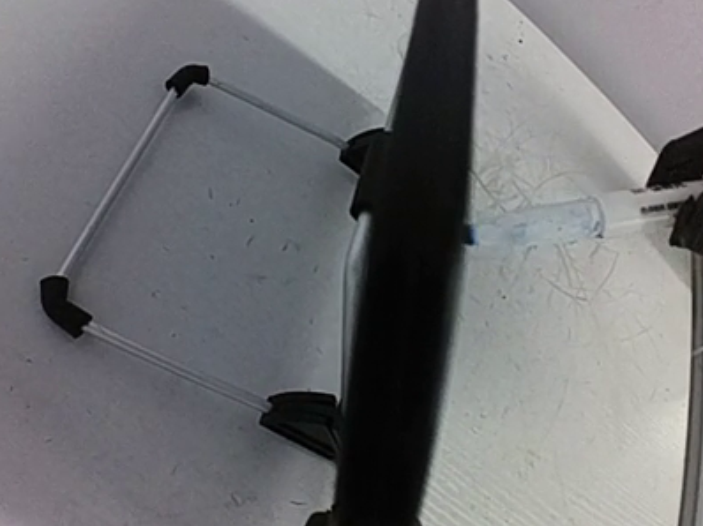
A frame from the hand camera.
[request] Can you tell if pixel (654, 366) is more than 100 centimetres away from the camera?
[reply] No
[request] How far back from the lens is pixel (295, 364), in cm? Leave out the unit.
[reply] 27.2
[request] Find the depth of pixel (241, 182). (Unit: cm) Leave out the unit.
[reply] 30.4
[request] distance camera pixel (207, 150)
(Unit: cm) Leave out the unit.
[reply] 30.2
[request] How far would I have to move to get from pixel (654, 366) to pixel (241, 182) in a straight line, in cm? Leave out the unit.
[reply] 34.3
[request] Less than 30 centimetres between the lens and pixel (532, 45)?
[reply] No
